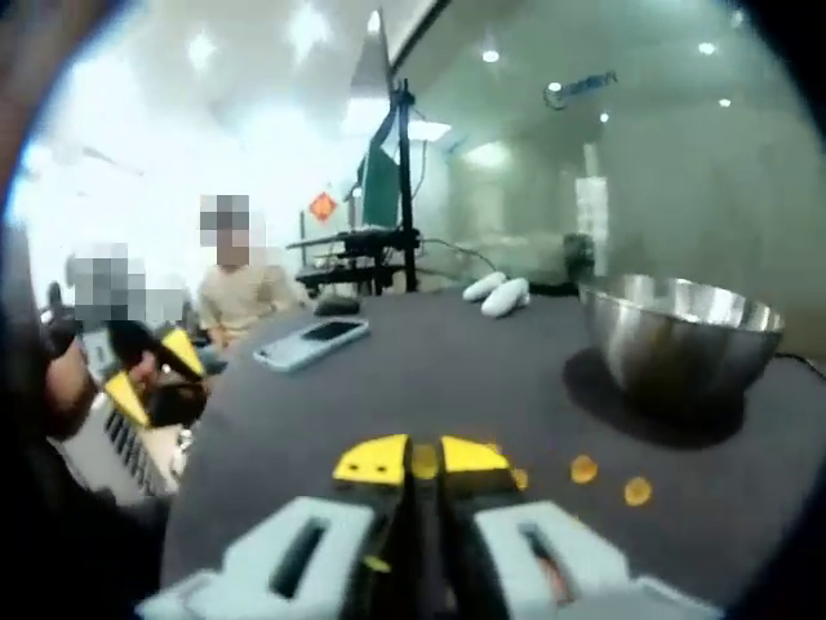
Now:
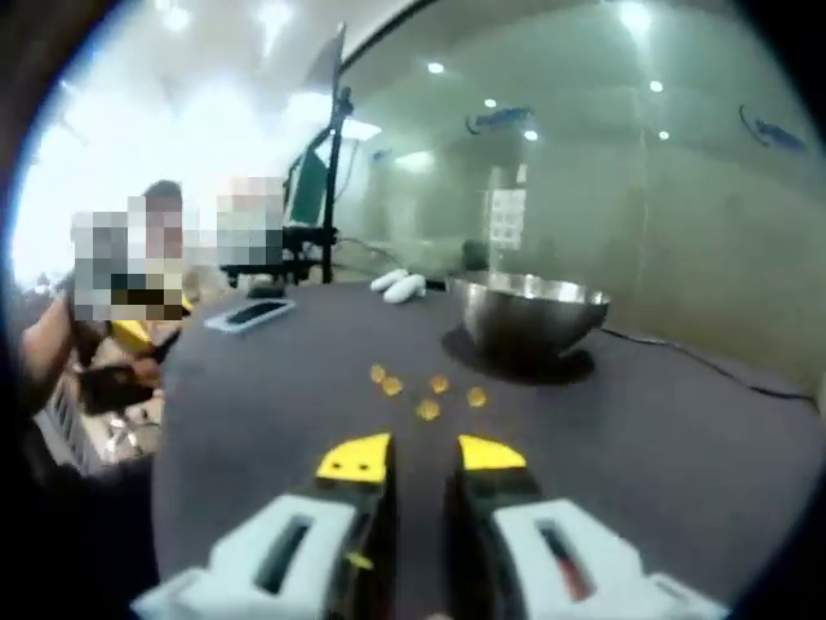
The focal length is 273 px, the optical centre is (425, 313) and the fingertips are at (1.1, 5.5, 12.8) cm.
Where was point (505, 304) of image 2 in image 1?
[668, 330]
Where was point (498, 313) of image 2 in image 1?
[657, 343]
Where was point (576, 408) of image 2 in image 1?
[750, 472]
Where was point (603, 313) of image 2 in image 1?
[778, 340]
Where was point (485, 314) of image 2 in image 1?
[638, 345]
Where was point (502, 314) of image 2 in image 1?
[663, 345]
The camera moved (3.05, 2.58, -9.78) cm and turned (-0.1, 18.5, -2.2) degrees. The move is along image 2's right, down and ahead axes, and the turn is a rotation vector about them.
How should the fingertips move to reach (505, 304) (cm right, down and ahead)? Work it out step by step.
In image 1: (668, 330)
Lens distortion: too large to triangulate
Estimated depth ≈ 22.9 cm
Right of the camera ≈ 7.0 cm
Down from the camera ≈ -0.8 cm
Offset = (right, down, depth) − fingertips = (7.0, -0.8, 22.9) − (1.1, 5.5, 12.8) = (5.9, -6.3, 10.1) cm
Would the fingertips close on that exact spot? no
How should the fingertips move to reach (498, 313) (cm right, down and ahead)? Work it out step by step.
In image 1: (657, 343)
Lens distortion: too large to triangulate
Estimated depth ≈ 24.0 cm
Right of the camera ≈ 6.7 cm
Down from the camera ≈ 0.0 cm
Offset = (right, down, depth) − fingertips = (6.7, 0.0, 24.0) − (1.1, 5.5, 12.8) = (5.6, -5.5, 11.2) cm
Would the fingertips close on that exact spot? no
